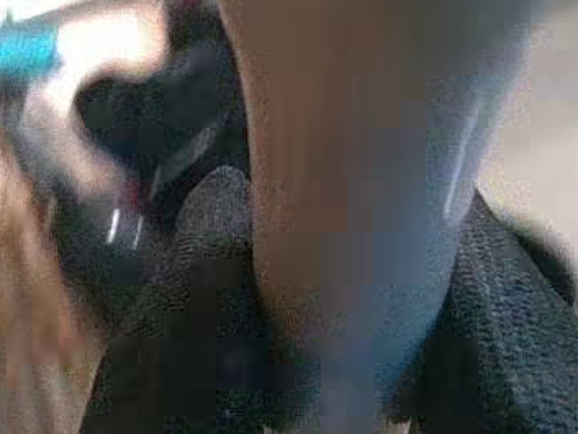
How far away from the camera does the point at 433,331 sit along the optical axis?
68 millimetres

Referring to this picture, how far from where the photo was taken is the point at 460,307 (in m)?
0.065

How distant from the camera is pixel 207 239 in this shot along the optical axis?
7.2 cm

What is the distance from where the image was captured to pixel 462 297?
6.5 centimetres

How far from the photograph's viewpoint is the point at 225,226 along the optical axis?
0.239ft

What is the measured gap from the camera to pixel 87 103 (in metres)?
1.037

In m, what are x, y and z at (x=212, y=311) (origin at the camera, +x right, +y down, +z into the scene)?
(-0.007, 0.009, 0.063)

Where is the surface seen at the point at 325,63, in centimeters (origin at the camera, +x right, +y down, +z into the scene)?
(0.3, -1.4, 6.0)

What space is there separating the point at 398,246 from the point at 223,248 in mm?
20

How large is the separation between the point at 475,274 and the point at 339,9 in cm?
2.9

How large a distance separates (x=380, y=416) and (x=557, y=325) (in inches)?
0.87

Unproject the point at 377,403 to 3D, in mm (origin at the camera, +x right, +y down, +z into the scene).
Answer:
(9, 20, 72)

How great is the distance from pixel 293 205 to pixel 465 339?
0.068ft

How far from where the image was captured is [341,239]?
58 millimetres

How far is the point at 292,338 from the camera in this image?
67mm

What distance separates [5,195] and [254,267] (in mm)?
751

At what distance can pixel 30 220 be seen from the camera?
0.707 m

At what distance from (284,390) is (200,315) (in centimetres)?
1.6
